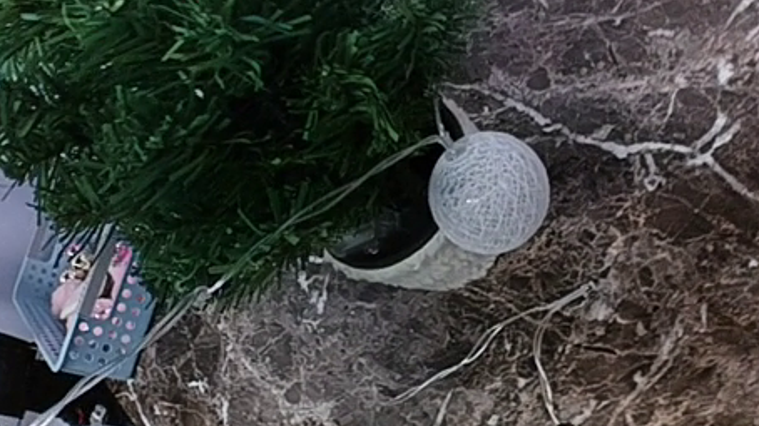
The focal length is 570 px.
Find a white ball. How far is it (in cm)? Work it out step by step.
Location: (487, 181)
Edges: (446, 149), (533, 236)
Size in the image = √((533 - 446)² + (236 - 149)²) = 123 px
Real size ≈ 5.0 cm
Depth = focal length × real size / size in the image = 570 × 5.0 / 123 = 23.2 cm
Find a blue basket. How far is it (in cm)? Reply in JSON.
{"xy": [97, 343], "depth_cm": 49.7}
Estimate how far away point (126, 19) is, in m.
0.158
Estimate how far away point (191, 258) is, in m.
0.205
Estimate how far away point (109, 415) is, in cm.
53.7
